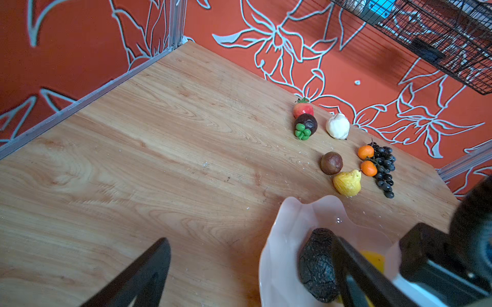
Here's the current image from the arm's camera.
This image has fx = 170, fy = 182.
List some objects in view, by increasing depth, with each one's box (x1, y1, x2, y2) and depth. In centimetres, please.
- black avocado: [298, 228, 339, 303]; 21.9 cm
- pink bowl: [259, 195, 392, 307]; 22.3 cm
- yellow fruit: [333, 170, 361, 196]; 38.3 cm
- orange tangerine: [360, 161, 377, 177]; 49.2 cm
- white garlic bulb: [326, 113, 351, 139]; 52.5 cm
- orange tangerine: [358, 145, 374, 160]; 53.0 cm

